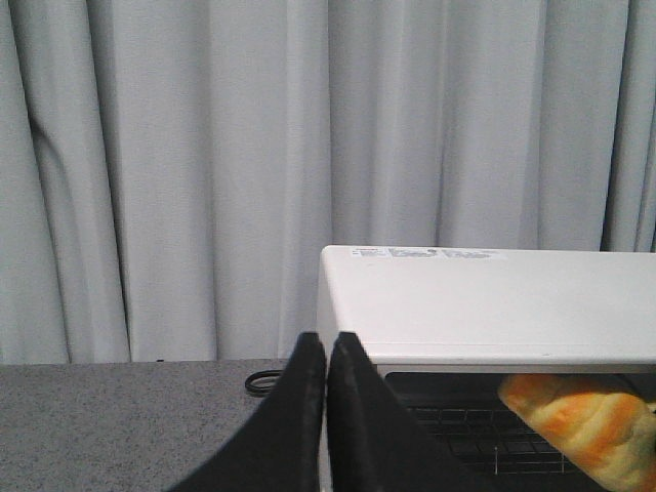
How far is the bread at (598, 424) from where the fingertips are?
=> about 27.8cm
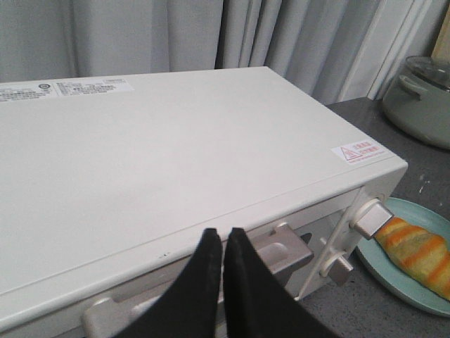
How far is the bread at (419, 251) from where the fingertips are?
=> about 42.2cm
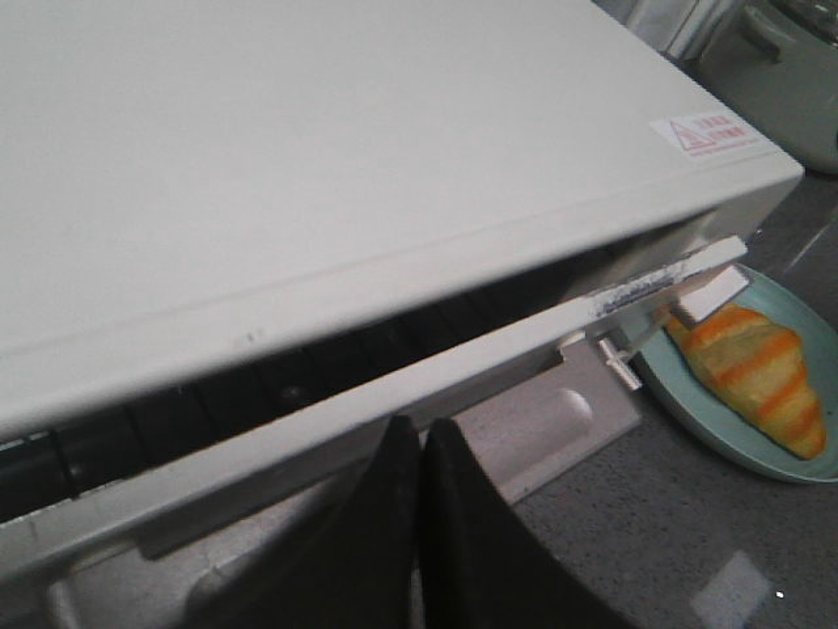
How far is the bread at (743, 357) from where the fingertips are?
=> about 36.2cm
